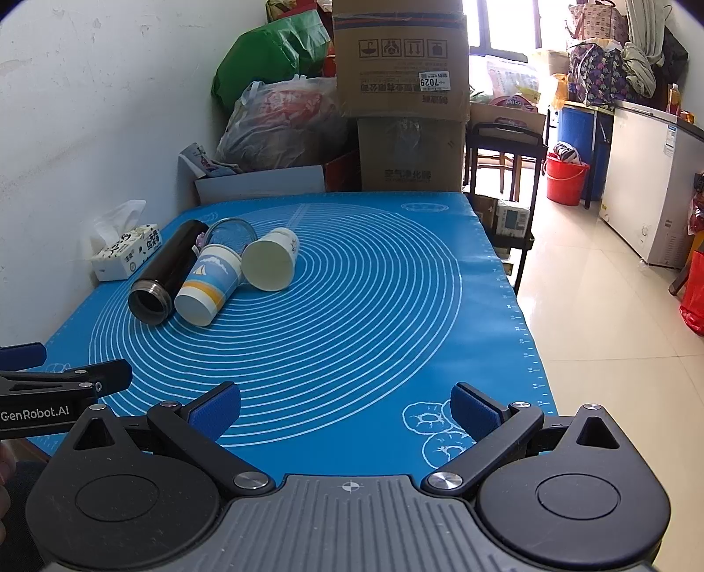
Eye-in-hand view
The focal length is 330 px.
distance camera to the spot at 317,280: 428 millimetres
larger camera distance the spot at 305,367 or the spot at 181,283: The spot at 181,283
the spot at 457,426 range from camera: 240 millimetres
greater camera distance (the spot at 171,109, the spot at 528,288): The spot at 528,288
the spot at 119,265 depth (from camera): 470 millimetres
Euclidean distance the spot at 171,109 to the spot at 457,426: 904 millimetres
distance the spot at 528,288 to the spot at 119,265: 1295 millimetres
